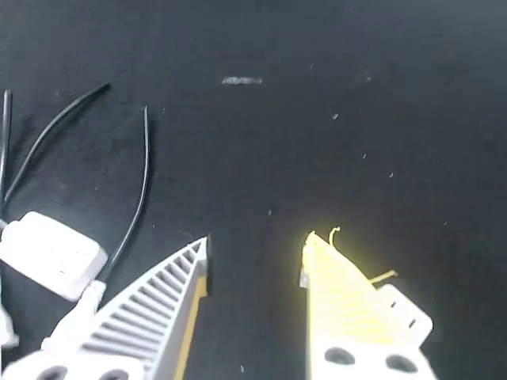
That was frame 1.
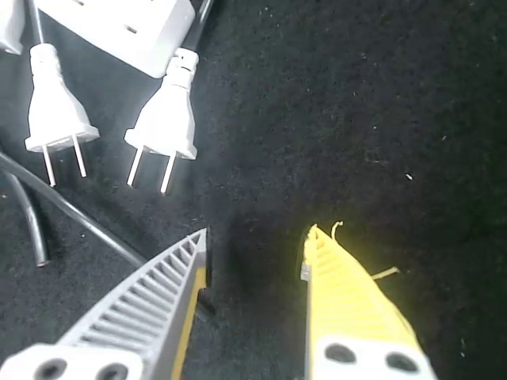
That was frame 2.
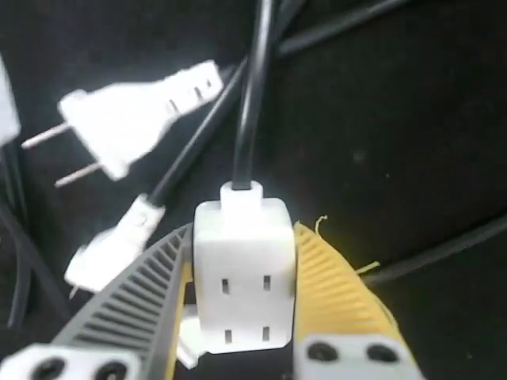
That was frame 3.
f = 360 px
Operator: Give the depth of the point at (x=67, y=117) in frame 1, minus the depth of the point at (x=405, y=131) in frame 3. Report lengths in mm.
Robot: 160 mm
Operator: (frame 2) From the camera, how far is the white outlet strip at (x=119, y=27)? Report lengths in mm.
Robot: 120 mm
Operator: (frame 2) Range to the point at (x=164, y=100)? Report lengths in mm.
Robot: 127 mm
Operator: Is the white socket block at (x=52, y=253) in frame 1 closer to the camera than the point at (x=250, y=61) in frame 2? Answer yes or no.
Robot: no
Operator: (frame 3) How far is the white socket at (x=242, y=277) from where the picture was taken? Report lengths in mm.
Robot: 97 mm
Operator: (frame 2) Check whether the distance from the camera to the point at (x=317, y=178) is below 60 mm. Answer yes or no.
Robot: no
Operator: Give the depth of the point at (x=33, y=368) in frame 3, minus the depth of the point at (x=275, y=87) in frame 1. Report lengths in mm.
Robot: -223 mm
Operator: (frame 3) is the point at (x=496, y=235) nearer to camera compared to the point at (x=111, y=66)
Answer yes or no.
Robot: no
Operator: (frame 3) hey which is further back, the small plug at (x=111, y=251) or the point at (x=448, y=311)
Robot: the point at (x=448, y=311)
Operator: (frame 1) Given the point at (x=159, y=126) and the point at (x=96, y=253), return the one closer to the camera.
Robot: the point at (x=96, y=253)
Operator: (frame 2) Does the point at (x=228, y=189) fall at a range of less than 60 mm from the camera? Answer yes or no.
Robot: no
